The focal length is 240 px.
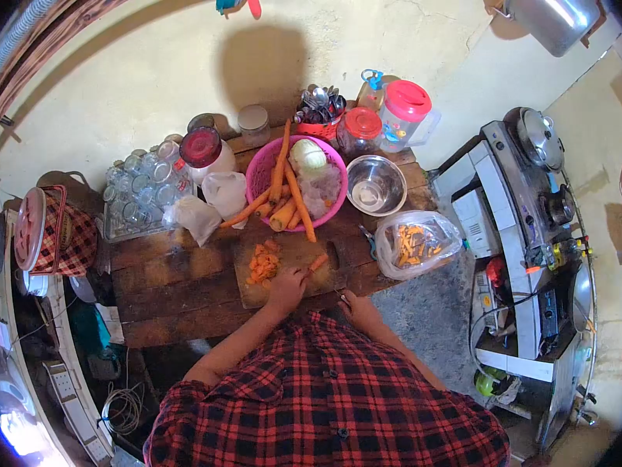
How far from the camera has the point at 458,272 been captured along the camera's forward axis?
151.7 centimetres

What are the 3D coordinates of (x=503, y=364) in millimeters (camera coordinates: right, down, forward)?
(1321, 916, 1064)

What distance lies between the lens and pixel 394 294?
145.0cm

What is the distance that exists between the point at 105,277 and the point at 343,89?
1.038 meters

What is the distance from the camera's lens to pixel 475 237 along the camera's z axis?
4.736ft

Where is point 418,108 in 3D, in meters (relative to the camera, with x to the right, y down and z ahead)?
(0.282, -0.325, 0.522)

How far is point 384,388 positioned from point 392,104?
0.613 metres

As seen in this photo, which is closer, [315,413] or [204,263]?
[315,413]

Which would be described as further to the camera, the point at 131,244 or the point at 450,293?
the point at 450,293

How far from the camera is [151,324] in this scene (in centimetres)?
57.2

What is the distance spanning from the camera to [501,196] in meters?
0.993

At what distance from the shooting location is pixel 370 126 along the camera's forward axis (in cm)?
59.9

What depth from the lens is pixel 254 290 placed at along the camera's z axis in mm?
589

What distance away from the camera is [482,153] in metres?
1.082

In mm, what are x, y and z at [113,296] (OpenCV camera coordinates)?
(-685, 225, 600)

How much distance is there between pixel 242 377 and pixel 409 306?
4.682 ft

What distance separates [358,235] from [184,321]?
558 millimetres

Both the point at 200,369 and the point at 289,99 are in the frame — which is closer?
the point at 200,369

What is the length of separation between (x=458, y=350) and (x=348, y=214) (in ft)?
5.026

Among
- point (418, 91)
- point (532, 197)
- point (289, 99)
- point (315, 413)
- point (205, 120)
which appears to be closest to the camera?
point (315, 413)

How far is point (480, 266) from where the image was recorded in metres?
1.488

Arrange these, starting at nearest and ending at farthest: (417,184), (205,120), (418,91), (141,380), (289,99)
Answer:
(418,91) < (205,120) < (289,99) < (417,184) < (141,380)

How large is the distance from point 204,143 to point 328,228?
386mm
